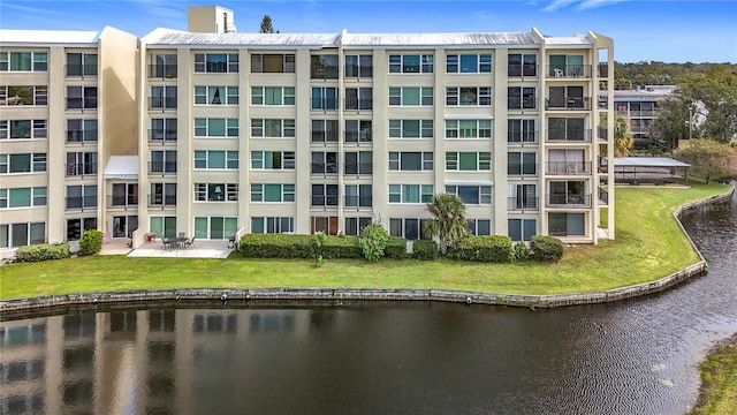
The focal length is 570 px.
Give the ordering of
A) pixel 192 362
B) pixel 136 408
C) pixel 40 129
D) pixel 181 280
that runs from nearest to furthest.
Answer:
pixel 136 408
pixel 192 362
pixel 181 280
pixel 40 129

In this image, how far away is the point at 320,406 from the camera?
20.4 meters

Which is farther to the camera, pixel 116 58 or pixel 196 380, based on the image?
pixel 116 58

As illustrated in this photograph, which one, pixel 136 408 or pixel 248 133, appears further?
pixel 248 133

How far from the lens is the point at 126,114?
4531 cm

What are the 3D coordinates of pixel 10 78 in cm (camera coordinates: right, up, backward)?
(-2505, 899, -3997)

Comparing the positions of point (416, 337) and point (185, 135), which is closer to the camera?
point (416, 337)

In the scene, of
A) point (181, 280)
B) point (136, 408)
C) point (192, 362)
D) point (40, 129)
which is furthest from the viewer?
point (40, 129)

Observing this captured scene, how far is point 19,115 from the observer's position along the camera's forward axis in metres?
39.9

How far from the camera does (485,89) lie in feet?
138

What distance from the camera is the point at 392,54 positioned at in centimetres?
4216

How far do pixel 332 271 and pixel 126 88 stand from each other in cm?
2352

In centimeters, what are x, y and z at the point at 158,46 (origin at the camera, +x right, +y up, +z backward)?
(-1533, 1172, -4162)

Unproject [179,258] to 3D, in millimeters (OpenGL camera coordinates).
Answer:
(-12575, -3402, -37875)

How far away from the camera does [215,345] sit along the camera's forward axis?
26344mm

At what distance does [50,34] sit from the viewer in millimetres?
41062

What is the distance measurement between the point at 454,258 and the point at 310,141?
13.8 metres

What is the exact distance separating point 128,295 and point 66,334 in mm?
5038

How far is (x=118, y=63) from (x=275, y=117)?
12977mm

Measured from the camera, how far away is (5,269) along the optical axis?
116ft

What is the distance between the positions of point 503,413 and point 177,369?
43.3ft

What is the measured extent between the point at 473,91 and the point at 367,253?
47.9ft

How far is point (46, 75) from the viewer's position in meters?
40.3
